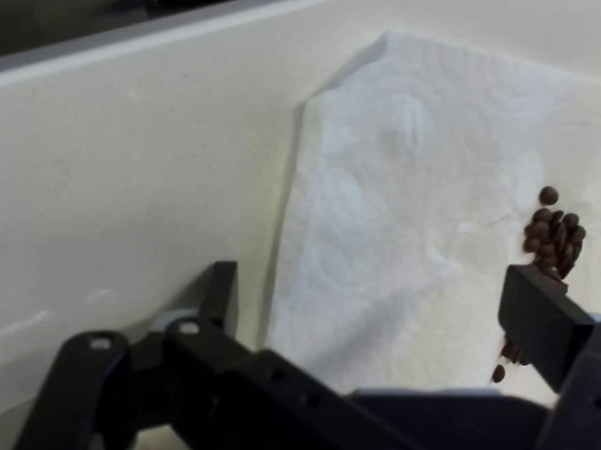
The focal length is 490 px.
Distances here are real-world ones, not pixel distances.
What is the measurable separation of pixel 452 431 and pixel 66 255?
98 millimetres

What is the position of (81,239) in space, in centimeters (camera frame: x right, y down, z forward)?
(-5.7, 0.4, 12.5)

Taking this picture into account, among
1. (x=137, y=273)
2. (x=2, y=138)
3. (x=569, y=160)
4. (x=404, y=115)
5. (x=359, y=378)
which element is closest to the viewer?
(x=2, y=138)

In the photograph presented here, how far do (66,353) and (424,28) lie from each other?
0.461 feet

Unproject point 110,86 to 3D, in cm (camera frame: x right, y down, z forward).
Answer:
(-4.5, -3.3, 11.6)

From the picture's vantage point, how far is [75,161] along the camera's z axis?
0.385ft

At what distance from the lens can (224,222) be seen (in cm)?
14.6

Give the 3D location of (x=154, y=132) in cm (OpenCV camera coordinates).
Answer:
(-3.8, -2.4, 12.5)

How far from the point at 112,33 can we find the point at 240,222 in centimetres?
6.2

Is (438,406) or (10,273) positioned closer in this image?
(438,406)

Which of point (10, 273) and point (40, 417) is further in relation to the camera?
point (10, 273)

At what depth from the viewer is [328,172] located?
0.522ft

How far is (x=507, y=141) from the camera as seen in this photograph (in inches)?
8.05

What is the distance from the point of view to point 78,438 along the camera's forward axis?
0.259 ft

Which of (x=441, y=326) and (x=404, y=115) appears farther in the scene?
(x=441, y=326)

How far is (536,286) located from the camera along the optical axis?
0.14 meters

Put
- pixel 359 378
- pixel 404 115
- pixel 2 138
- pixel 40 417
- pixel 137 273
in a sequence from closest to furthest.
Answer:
pixel 40 417, pixel 2 138, pixel 137 273, pixel 404 115, pixel 359 378

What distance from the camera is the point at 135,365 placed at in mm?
107

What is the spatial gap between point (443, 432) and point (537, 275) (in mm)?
79

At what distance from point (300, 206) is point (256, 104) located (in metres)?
0.04

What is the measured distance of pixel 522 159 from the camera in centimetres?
21.5

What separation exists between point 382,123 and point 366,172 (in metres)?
0.02

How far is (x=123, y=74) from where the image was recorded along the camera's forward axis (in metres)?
0.12
